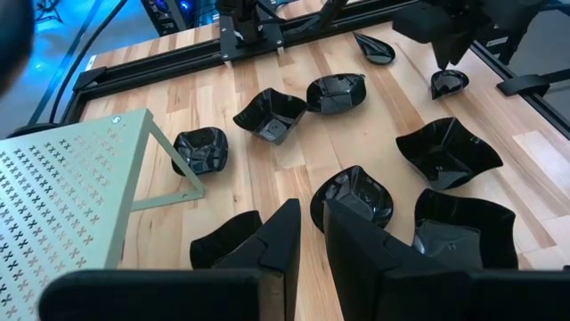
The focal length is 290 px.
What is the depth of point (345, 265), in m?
0.080
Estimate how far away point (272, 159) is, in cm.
41.6
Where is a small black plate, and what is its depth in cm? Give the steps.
Pixel: (337, 90)
Edge pixels: (306, 98), (365, 89)
Apparent span = sqrt((365 - 306)**2 + (98 - 89)**2) = 60 px
Actual span ~ 9.1 cm
Distance from the camera = focal length * actual span / apparent span = 290 * 9.1 / 60 = 44.0 cm
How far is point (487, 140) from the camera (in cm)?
37.1
